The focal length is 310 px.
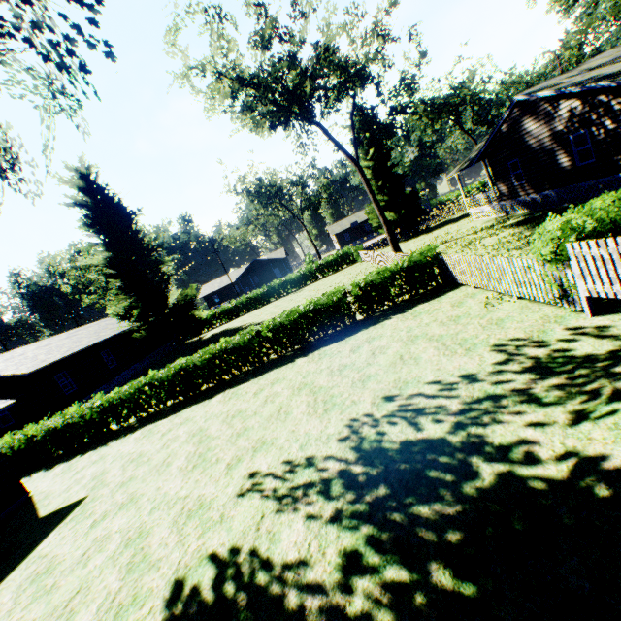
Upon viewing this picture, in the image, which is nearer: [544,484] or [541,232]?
[544,484]

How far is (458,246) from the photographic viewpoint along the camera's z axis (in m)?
20.4

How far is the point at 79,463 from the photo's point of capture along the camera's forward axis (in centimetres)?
1328

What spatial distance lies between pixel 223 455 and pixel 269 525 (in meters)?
3.42

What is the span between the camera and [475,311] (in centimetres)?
991

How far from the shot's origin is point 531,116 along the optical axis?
690 inches

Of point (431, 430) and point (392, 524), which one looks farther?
point (431, 430)

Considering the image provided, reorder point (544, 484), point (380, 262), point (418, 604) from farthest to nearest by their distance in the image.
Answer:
1. point (380, 262)
2. point (544, 484)
3. point (418, 604)

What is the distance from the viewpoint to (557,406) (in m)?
5.09

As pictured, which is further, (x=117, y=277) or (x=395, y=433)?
(x=117, y=277)

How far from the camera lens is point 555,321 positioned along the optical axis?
24.4 ft

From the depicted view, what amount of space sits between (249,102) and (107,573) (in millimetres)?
29330

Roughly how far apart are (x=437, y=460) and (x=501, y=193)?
23.9 meters

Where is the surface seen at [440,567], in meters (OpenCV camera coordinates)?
(1.55, 3.07, 3.71)

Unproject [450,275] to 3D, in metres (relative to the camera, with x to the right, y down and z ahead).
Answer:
(6.01, -1.52, 13.32)

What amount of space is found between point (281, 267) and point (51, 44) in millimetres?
62701

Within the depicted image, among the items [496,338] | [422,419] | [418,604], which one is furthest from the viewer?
[496,338]

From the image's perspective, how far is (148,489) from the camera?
336 inches

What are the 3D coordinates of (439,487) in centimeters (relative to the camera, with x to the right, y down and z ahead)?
(194, 268, 470)

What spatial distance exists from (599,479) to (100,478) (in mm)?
13316

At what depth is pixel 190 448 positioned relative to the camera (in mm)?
9773

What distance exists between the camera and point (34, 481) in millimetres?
13625

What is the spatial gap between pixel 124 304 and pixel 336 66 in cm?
2713
